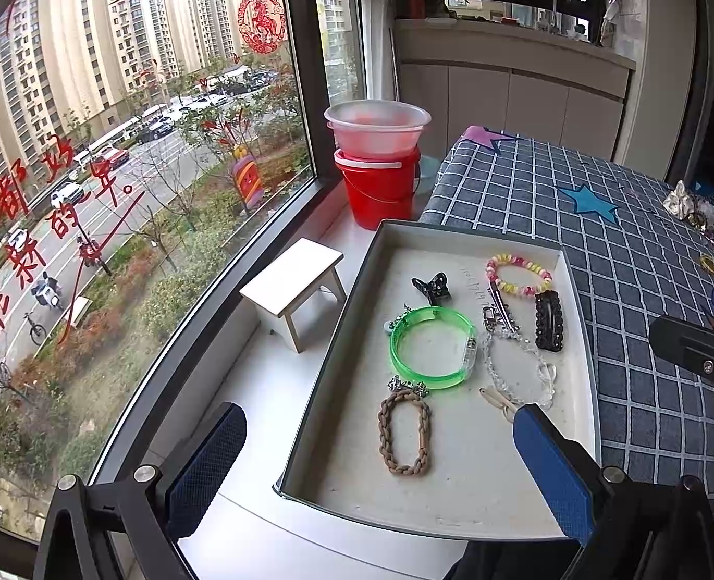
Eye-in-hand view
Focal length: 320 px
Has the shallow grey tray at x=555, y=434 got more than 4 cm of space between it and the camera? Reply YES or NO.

YES

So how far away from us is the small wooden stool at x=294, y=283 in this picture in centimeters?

90.2 cm

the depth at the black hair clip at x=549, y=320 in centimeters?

26.3 cm

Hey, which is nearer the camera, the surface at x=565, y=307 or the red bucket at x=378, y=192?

The surface at x=565, y=307

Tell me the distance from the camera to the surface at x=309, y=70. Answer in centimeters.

102.6 cm

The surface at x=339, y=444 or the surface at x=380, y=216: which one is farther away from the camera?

The surface at x=380, y=216

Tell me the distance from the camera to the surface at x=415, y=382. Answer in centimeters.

23.7 cm

